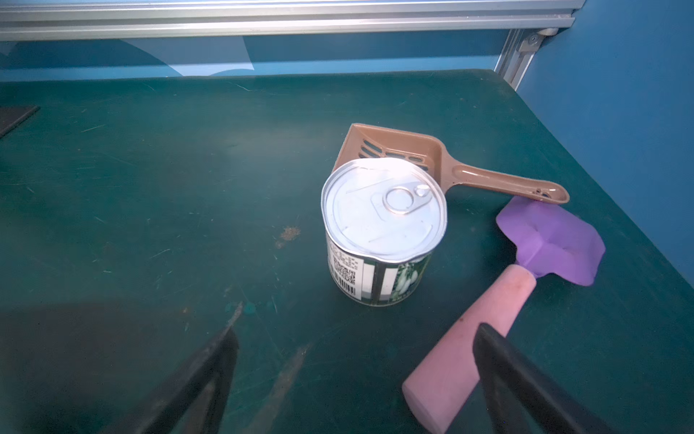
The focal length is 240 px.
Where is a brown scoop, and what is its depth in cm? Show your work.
Location: (445, 163)
Edges: (342, 146), (562, 186)
Span in pixels = sqrt((562 - 342)**2 + (186 - 146)**2) = 224 px
Actual span ~ 19.9 cm
Distance from the camera = focal length * actual span / span in pixels = 240 * 19.9 / 224 = 21.3 cm
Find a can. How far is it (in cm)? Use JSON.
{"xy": [383, 232], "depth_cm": 14.2}
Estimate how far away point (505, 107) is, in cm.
35.1
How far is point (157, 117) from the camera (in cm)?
31.8
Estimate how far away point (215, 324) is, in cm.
16.6
